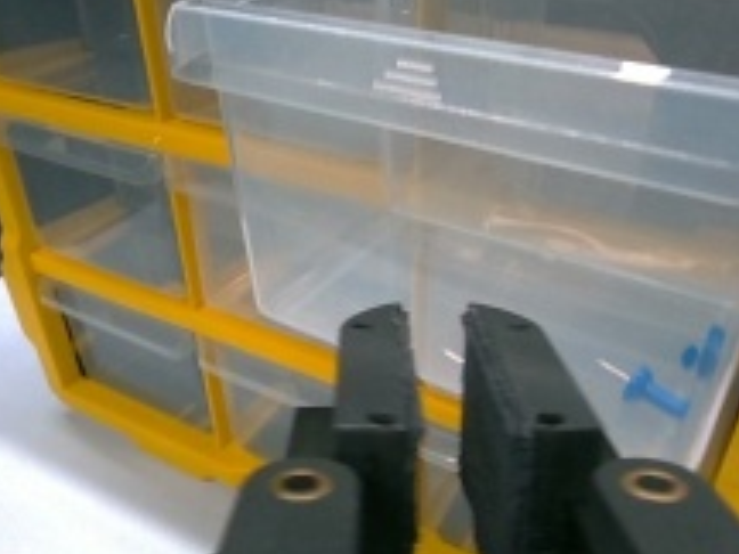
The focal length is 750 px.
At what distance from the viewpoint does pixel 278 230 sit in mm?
178

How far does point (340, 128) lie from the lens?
0.150m

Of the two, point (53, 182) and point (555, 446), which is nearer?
point (555, 446)

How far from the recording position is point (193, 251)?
0.348 meters

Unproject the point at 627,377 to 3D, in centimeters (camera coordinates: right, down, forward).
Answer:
(5.2, 2.0, 14.9)

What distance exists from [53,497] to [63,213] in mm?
163

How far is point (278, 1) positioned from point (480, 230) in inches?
2.90

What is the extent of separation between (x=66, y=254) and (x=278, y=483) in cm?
37.6

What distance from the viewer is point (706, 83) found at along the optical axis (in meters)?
0.101

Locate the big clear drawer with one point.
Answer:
(504, 169)

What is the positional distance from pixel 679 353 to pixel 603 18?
0.083 metres

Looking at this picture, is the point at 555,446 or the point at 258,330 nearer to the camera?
the point at 555,446

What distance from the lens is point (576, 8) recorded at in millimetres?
178

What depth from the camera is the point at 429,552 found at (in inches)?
13.90

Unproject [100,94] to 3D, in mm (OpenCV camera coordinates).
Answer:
(-118, -80, 332)

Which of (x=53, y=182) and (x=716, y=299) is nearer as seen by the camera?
(x=716, y=299)

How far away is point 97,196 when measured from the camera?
1.213 feet

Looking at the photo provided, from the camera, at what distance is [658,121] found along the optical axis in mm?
105
